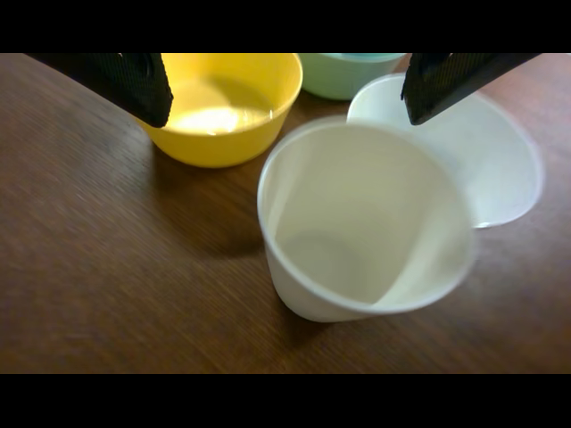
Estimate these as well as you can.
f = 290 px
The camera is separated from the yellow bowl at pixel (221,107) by 22.8 cm.
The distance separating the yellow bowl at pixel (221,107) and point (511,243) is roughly 23.3 cm.
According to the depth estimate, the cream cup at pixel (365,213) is 15.4 cm from the camera.
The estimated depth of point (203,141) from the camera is 16.0 cm.
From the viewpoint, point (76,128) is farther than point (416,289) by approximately 9.9 cm.
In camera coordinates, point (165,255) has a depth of 16.8 cm.
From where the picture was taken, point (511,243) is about 19.9 cm away.
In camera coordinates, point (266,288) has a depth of 16.5 cm.
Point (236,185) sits 19.7 cm from the camera.
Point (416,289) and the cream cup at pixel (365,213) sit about 5.6 cm from each other.
